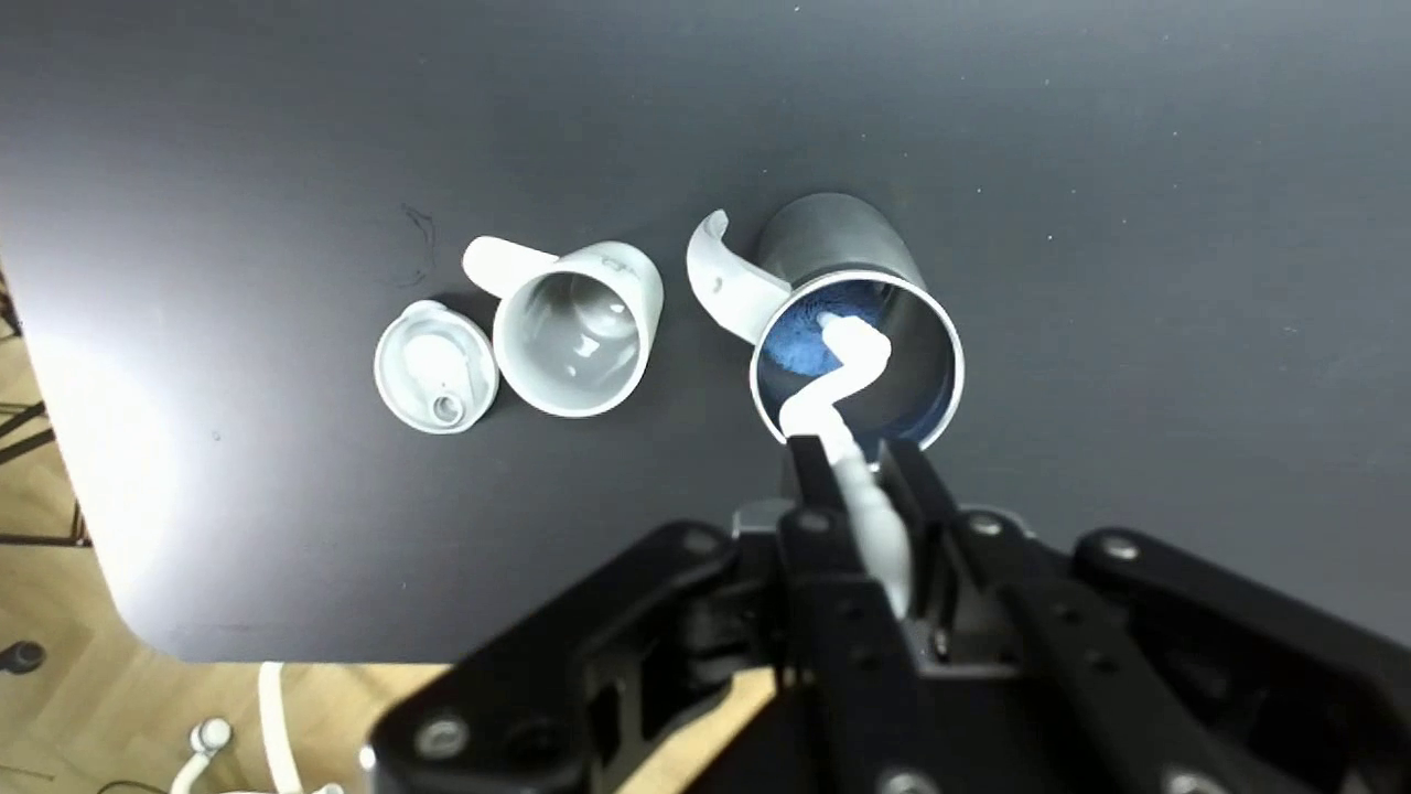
Q: If the robot shifts sideways to the camera's right, does it go toward or away from the lid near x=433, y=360?
A) toward
B) away from
A: B
Q: Suppose the lid and a cup placed at the exact middle of the image trade positions. Which way does the lid travel, left or right?
A) left
B) right
A: B
